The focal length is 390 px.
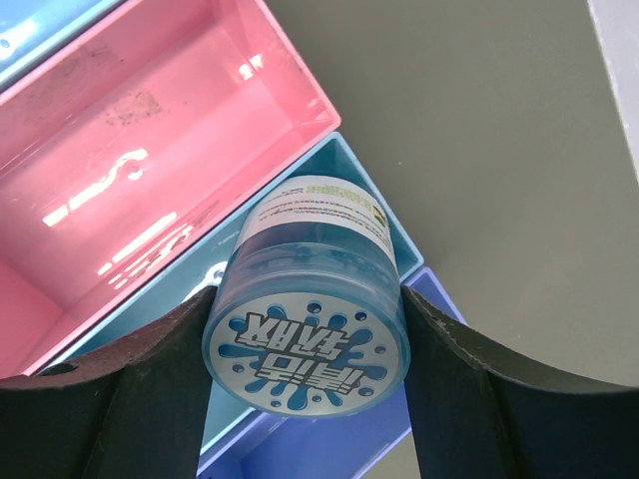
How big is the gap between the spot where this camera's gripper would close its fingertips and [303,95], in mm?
82

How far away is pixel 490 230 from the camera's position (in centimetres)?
27.6

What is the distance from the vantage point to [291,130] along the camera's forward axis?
0.21m

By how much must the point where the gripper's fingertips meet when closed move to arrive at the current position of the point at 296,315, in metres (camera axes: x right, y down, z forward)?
(-0.003, 0.000, -0.041)

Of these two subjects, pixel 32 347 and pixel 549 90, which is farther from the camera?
pixel 549 90

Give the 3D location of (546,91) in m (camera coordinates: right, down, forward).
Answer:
(0.153, -0.102, 0.261)

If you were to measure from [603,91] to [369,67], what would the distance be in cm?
18.0

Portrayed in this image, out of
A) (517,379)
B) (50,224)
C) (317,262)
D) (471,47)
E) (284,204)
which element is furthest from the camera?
(471,47)

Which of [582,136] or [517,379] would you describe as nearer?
[517,379]

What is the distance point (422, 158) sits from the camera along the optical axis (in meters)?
0.25

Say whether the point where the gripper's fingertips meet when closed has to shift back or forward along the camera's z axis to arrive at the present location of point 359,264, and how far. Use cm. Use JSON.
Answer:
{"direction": "back", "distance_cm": 3.4}

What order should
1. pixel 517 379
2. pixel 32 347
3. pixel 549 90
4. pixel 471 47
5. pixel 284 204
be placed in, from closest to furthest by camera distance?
pixel 517 379, pixel 284 204, pixel 32 347, pixel 471 47, pixel 549 90

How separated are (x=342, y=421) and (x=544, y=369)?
179 mm

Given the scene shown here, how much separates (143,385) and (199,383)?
3.9 centimetres

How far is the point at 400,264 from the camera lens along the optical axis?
0.18 m

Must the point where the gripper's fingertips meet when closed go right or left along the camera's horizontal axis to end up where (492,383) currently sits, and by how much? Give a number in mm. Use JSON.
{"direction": "right", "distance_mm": 35}

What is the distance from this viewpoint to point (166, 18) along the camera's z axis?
15.4 centimetres

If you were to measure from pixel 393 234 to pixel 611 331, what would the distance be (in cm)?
28.9

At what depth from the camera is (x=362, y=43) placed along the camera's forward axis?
0.717 ft

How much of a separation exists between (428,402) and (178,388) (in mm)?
66

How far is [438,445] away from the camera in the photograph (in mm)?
98

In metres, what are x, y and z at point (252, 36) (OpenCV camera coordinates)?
(-0.028, -0.087, 0.164)

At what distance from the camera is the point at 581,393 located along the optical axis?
0.05 metres

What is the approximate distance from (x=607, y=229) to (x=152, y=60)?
342mm

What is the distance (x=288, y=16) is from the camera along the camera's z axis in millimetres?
205

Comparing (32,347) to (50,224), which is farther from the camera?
(50,224)

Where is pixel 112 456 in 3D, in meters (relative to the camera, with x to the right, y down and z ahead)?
(-0.035, 0.037, 0.066)
